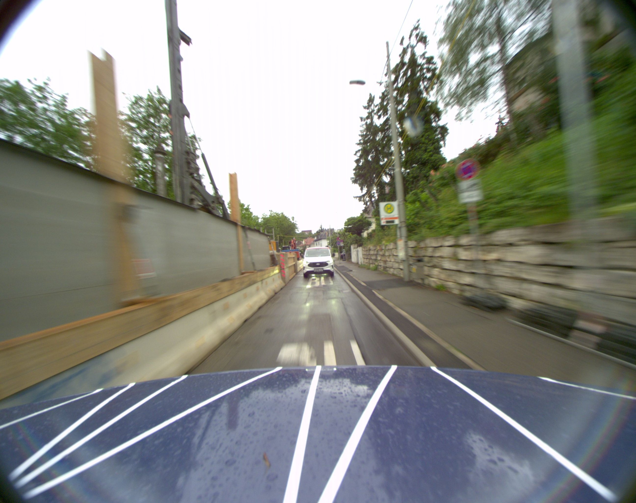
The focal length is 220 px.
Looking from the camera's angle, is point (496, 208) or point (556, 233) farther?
point (496, 208)

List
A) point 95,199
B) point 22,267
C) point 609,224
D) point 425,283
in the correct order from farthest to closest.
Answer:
1. point 425,283
2. point 609,224
3. point 95,199
4. point 22,267

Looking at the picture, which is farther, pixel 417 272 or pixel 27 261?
pixel 417 272

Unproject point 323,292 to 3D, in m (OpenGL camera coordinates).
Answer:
(0.17, -1.58, -9.10)

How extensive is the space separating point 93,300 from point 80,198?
111 centimetres

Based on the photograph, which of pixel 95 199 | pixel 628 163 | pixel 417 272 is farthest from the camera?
pixel 417 272

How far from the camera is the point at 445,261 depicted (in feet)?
21.3

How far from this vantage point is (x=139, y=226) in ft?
10.3

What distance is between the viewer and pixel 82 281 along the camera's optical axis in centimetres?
236

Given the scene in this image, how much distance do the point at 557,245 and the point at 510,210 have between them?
2.14 m

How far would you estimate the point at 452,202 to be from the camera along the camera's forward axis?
890 centimetres

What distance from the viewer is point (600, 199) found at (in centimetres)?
334

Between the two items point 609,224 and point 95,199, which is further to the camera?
point 609,224

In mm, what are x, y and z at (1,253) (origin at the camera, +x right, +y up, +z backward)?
(-2516, 6, -1768)

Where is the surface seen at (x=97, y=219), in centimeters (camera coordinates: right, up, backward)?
(-252, 39, -253)

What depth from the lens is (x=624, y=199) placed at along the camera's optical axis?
3334mm

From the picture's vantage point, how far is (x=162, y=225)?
141 inches

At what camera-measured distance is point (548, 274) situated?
3735mm

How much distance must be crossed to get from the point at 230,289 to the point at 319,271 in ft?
29.1

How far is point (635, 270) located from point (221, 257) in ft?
22.5

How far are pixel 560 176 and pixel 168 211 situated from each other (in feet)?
25.0

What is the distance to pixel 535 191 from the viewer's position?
492 centimetres

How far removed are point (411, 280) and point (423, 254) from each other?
1.26 m
